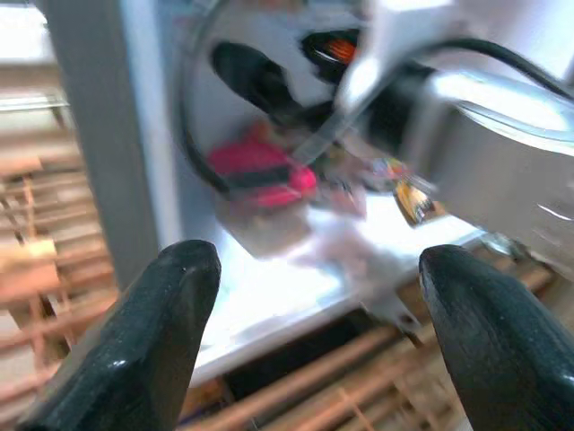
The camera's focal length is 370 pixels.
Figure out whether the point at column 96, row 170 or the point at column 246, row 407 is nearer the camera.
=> point at column 96, row 170
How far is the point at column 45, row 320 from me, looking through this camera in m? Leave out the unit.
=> 0.281
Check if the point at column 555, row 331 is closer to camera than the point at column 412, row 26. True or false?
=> true
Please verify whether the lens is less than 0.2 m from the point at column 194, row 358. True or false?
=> true
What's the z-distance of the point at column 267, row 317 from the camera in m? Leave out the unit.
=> 0.264
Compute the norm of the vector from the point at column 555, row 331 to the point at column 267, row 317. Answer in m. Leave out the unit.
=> 0.220
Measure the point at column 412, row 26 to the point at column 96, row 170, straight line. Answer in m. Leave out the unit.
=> 0.145
